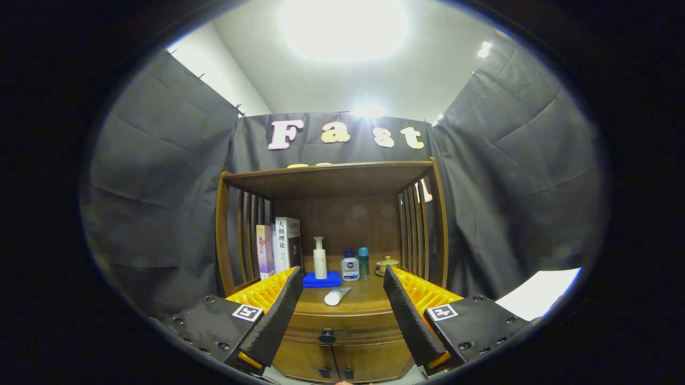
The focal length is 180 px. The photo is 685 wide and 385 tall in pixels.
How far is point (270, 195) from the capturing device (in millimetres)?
617

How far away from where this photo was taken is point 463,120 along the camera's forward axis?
105.2 cm

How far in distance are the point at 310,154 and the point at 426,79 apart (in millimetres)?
2097

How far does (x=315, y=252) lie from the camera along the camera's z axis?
577mm

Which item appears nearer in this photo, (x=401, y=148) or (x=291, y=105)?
(x=401, y=148)

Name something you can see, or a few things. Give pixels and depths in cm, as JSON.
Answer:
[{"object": "white tube", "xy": [337, 296], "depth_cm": 35.9}, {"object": "countertop", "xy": [363, 299], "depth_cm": 38.8}, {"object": "drawer", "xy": [342, 325], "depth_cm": 28.9}]

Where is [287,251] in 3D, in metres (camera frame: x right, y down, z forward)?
(-0.173, 0.176, 0.476)

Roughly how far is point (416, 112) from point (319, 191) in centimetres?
260.2

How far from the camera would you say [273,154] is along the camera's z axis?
4.068ft

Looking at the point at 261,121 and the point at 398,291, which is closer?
the point at 398,291

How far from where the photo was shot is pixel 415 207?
0.51m

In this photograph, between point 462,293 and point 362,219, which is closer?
point 362,219

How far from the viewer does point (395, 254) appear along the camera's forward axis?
663 mm

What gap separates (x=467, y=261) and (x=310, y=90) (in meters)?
2.88

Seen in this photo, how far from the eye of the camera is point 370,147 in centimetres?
139.3

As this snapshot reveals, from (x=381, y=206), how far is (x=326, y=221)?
9.33 inches

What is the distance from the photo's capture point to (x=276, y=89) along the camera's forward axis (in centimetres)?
192.5

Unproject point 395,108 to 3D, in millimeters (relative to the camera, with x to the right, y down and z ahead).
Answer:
(779, -1647, 2342)
